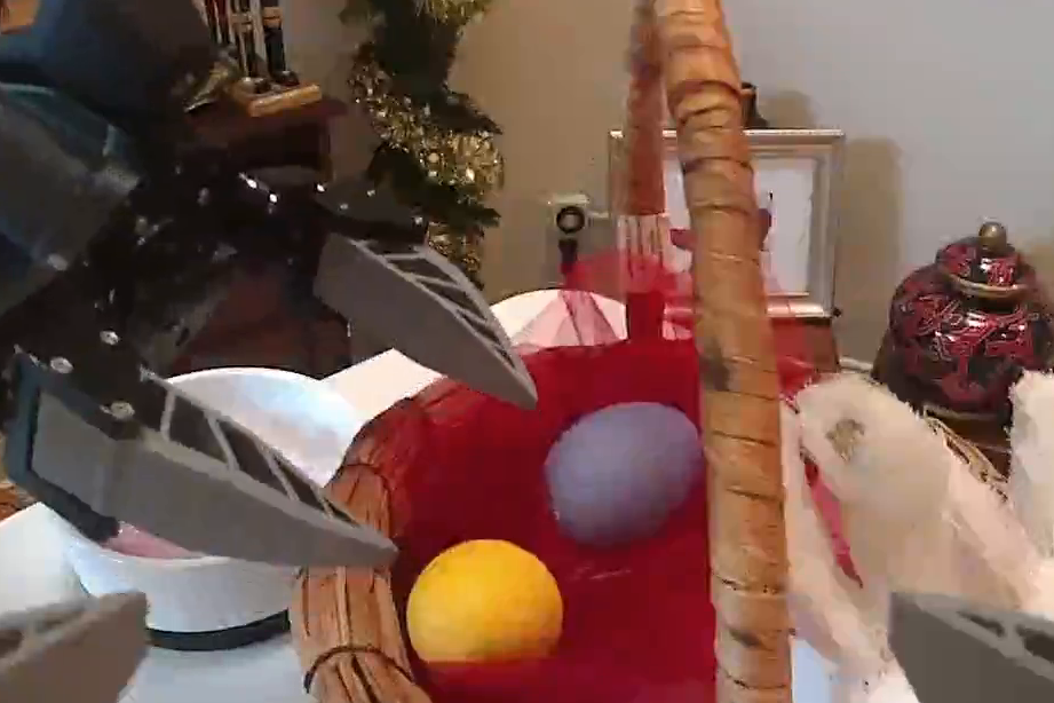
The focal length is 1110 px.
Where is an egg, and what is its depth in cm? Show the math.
Location: (483, 606)
Opposite edges: (406, 602), (561, 602)
Apparent span = 561 - 406 = 155 px
Physical span ≈ 4.1 cm
Distance from the camera = focal length · physical span / apparent span = 1110 · 4.1 / 155 = 29.4 cm
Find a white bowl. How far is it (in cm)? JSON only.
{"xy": [208, 598], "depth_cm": 42.6}
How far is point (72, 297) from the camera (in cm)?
26.7
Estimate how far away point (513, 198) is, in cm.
177.9
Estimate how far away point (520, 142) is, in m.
1.743
